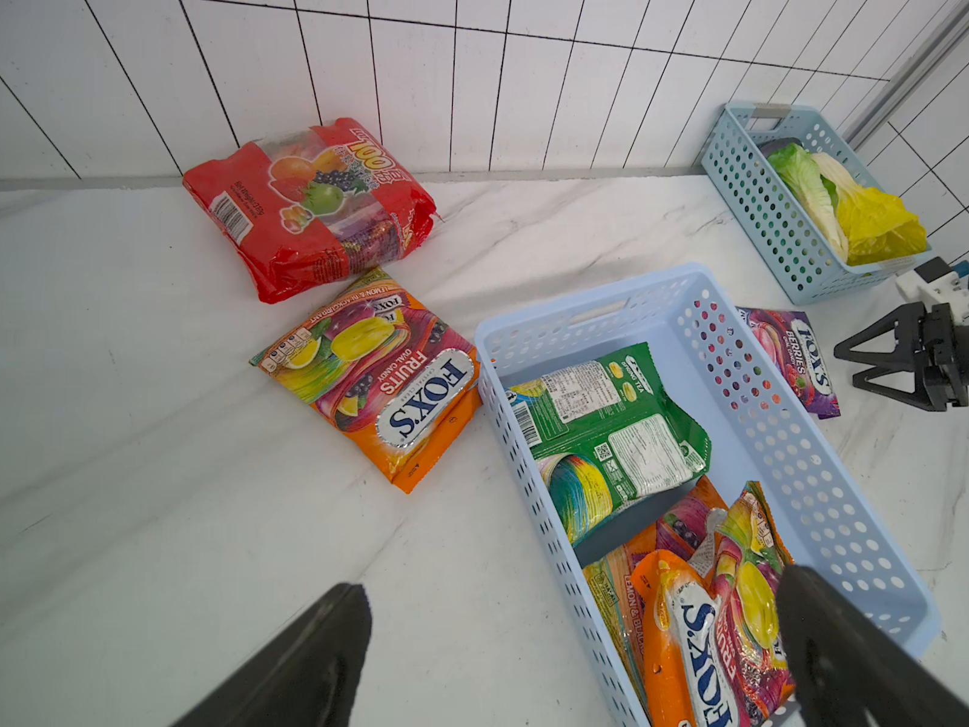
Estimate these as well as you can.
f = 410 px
**Quick one: in the image, is the basket near (668, 309) right of the marble near (163, 506) or left of it?**
Right.

**If the robot picked up the red bag near (317, 205), which horizontal direction would it need to carry it to reach the basket near (668, 309)?**
Right.

**The marble near (163, 506) is the goal; which way does the basket near (668, 309) move relative to the camera: farther or closer?**
Closer.

**Which direction on screen, down or up, brings the red bag near (317, 205) to the marble near (163, 506)?**
Down.

**Relative to where the marble near (163, 506) is in the frame, is the basket near (668, 309) up or down?**
Up.

